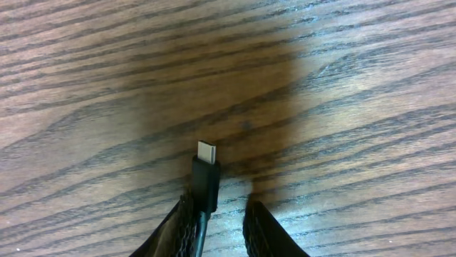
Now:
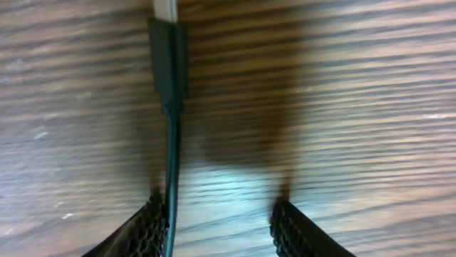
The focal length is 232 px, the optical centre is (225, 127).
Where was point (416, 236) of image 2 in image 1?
out of view
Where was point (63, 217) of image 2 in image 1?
out of view
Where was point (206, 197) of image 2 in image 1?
out of view
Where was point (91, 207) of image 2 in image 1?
out of view
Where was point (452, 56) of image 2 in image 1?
out of view
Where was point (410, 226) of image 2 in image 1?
out of view
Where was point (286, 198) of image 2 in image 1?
on the gripper
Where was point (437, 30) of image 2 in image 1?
out of view
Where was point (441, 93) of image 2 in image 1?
out of view
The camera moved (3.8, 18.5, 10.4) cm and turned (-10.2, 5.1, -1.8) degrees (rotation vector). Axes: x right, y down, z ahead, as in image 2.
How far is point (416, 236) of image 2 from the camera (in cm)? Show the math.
Same point in image 1: out of view, so can't triangulate
Estimated depth ≈ 10.2 cm
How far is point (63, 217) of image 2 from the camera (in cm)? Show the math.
Same point in image 1: out of view, so can't triangulate
Estimated depth ≈ 10.2 cm
